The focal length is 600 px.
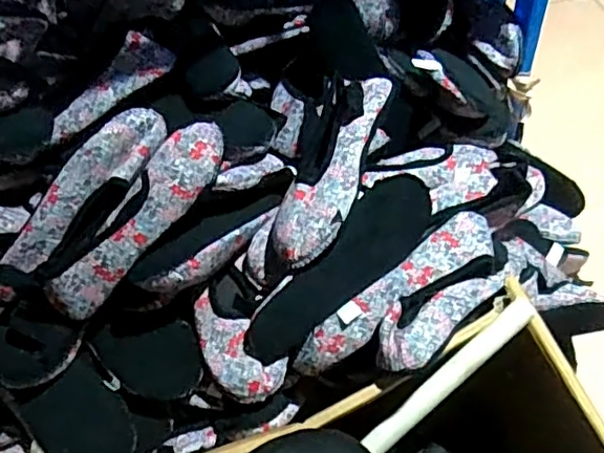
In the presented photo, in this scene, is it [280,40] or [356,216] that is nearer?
[356,216]

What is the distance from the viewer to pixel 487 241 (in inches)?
25.31

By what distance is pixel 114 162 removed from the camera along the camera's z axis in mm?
666

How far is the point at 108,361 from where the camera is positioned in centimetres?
69.7

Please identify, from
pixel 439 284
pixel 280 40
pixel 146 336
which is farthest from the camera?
pixel 280 40

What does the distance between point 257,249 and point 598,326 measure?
42.9 centimetres

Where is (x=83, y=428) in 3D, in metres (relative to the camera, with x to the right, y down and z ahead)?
(-0.241, 0.223, 0.673)

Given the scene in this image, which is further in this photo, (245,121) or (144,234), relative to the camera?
(245,121)

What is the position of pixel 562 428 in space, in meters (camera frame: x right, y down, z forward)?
(0.249, 0.193, 0.570)

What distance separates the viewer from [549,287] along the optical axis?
789 millimetres

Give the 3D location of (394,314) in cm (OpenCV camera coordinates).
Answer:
(9.2, 8.6, 59.3)

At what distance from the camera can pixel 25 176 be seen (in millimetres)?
723

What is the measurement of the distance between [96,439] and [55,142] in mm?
345

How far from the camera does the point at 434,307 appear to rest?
1.982 ft

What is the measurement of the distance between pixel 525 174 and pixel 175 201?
0.40m

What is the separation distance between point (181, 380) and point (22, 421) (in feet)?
0.59

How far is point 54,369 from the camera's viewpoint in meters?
0.68

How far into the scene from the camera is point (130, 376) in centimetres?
69.5

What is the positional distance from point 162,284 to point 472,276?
327 millimetres

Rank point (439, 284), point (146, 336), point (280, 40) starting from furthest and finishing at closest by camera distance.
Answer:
point (280, 40), point (146, 336), point (439, 284)

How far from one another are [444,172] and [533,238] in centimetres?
19.1

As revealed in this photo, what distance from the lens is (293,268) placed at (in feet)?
2.12
